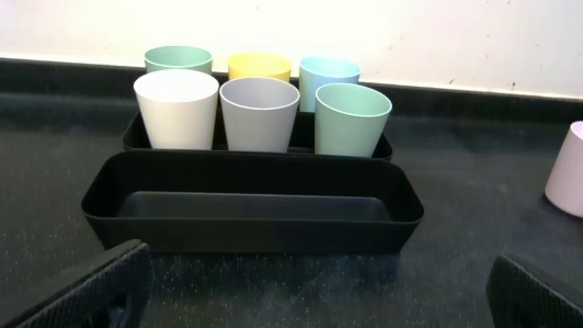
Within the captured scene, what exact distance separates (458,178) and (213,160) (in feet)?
0.890

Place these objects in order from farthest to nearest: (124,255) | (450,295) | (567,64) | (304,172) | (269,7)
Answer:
(567,64), (269,7), (304,172), (450,295), (124,255)

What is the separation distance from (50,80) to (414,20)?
46.8cm

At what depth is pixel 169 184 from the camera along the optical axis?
33.4 centimetres

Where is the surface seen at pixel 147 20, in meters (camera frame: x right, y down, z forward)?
(-0.172, -0.172, 0.425)

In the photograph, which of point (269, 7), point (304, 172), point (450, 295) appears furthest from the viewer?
point (269, 7)

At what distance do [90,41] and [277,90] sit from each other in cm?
25.6

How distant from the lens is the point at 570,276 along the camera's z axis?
0.291 metres

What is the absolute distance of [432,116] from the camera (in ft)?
1.672

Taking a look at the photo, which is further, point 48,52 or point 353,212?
point 48,52

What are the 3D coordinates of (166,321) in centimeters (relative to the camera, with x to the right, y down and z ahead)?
(-8.1, 10.2, 23.1)

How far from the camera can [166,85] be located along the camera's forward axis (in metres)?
0.352

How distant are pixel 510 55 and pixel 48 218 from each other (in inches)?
22.63

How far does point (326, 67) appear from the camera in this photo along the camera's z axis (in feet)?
1.418

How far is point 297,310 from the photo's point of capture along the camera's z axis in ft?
0.802

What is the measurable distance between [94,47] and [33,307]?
454 mm

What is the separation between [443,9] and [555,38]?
0.588ft

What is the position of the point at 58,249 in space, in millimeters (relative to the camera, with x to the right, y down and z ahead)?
(-176, 65, 272)

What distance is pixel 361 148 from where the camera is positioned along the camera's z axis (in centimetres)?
33.2

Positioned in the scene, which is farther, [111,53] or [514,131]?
[514,131]

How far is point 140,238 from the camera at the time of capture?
0.269m

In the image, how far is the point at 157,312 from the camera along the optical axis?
23.7 cm

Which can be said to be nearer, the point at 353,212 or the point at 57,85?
the point at 353,212
